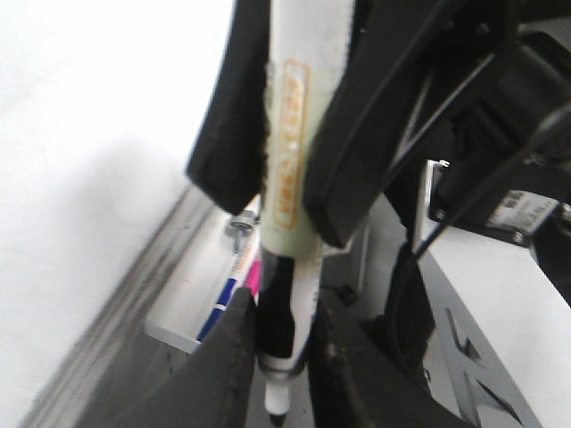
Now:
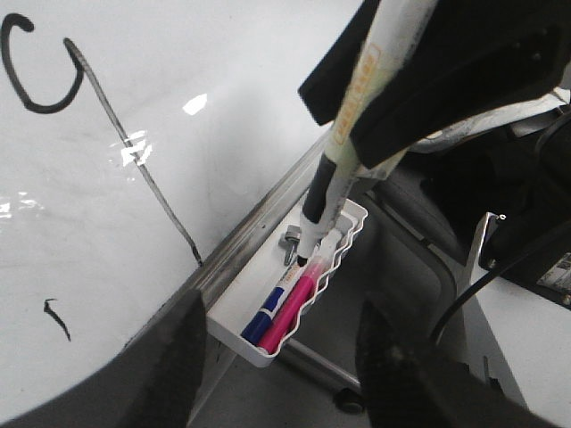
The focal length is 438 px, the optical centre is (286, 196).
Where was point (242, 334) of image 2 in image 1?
[197, 337]
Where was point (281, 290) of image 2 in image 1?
[233, 281]
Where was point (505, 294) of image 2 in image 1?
[457, 243]
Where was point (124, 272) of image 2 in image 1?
[12, 319]
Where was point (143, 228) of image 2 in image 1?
[28, 262]
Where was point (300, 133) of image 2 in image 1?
hidden
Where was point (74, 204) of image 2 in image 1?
out of view
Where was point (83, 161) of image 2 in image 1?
out of view
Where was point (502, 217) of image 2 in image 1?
[445, 164]
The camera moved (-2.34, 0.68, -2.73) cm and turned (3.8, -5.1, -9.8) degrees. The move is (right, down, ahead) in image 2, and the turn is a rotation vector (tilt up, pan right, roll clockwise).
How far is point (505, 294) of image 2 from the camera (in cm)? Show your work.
Match in image 1: (457, 243)
Lens distortion: small
With the camera's turn undone = (457, 243) rotated by (-3.8, 5.1, 9.8) degrees = (492, 308)
Shift in y = 308 - 294 = 14 px
Pixels from centre = 308 - 196 = 112 px
Depth = (focal length × move down - pixels from centre × move ahead) / shift = (438 × 0.68 - 112 × (-2.73)) / 14 = (297.84 - (-305.76)) / 14 = 603.6 / 14 = 43.1 cm
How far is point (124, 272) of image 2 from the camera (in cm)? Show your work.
Match in image 1: (12, 319)
Lens distortion: small
With the camera's turn undone = (12, 319) rotated by (-3.8, 5.1, 9.8) degrees = (41, 300)
Shift in x = 41 - 124 = -83 px
Pixels from centre = 41 - 286 = -245 px
Depth = (focal length × move right - pixels from centre × move ahead) / shift = (438 × (-2.34) - (-245) × (-2.73)) / (-83) = (-1024.92 - 668.85) / (-83) = -1693.77 / (-83) = 20.4 cm
